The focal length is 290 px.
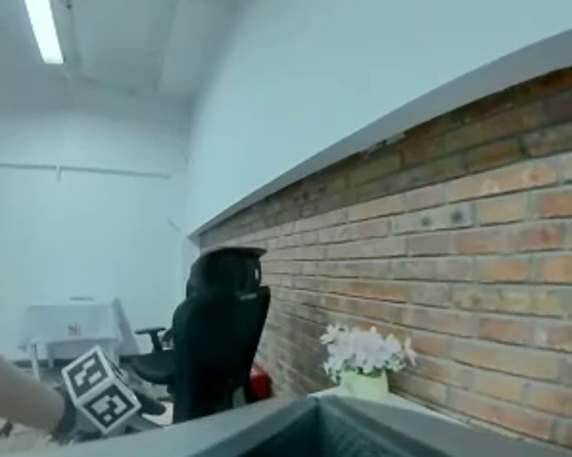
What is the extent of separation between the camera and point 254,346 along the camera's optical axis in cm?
113.9

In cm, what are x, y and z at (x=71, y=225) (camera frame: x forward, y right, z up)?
(280.8, -232.8, 6.2)

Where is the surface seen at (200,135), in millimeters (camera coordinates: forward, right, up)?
(2781, -847, 921)

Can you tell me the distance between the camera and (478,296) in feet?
1.672

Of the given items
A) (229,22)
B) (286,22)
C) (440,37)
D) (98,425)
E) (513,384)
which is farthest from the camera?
(229,22)

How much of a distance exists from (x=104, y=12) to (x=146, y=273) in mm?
2626

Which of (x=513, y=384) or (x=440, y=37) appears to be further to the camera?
(x=440, y=37)

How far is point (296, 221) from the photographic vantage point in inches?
49.06

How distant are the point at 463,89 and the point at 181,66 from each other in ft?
10.419

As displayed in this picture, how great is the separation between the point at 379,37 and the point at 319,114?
287mm

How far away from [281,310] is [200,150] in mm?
1941

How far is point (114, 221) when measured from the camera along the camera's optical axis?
3.000 meters

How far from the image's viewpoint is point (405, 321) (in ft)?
2.227

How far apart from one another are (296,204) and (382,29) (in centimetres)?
77.0

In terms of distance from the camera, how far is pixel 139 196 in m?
3.155

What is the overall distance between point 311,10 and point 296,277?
1.060 meters

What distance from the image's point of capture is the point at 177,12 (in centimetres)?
213.2

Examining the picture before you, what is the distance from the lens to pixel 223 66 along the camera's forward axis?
2168 millimetres

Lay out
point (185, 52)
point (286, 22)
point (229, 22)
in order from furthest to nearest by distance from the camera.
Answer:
1. point (185, 52)
2. point (229, 22)
3. point (286, 22)

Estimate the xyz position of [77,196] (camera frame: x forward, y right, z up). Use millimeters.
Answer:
(2876, -2303, 376)

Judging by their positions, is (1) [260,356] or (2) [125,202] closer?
(1) [260,356]

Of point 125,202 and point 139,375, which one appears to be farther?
point 125,202

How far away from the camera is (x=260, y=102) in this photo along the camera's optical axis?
52.54 inches
